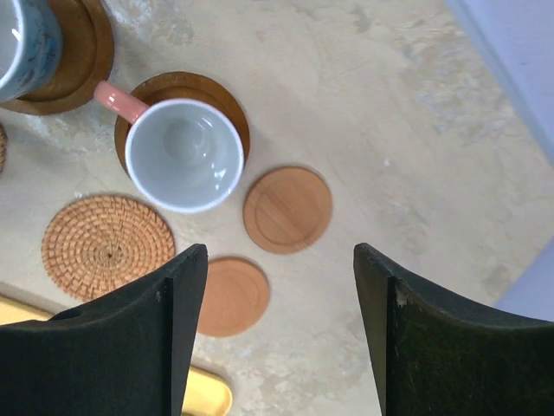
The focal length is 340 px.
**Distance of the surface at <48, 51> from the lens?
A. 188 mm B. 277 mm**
A

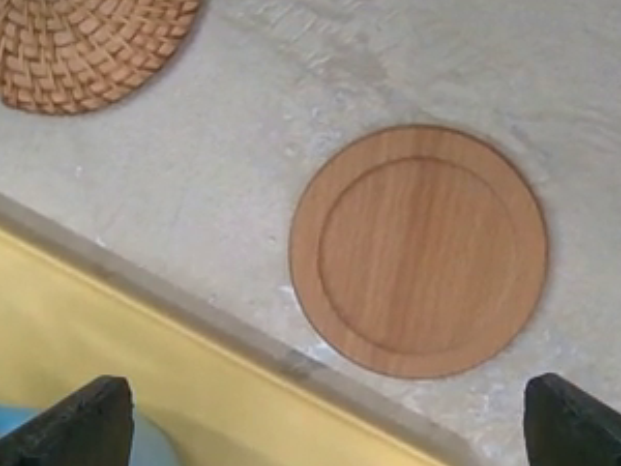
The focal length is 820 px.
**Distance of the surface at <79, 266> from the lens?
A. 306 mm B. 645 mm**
A

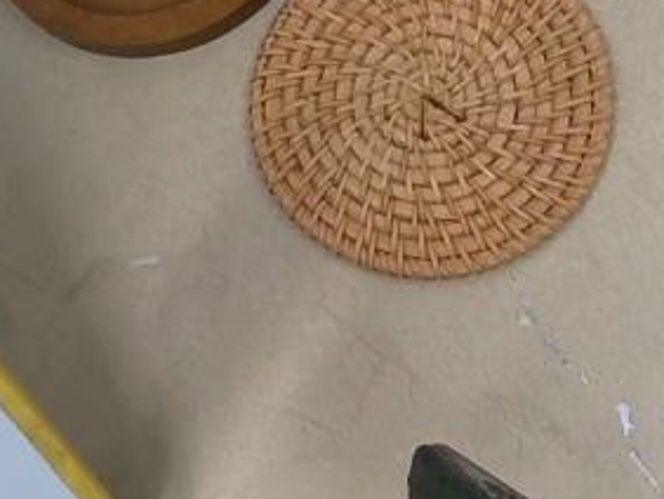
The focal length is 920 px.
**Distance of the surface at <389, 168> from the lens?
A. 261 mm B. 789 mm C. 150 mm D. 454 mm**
A

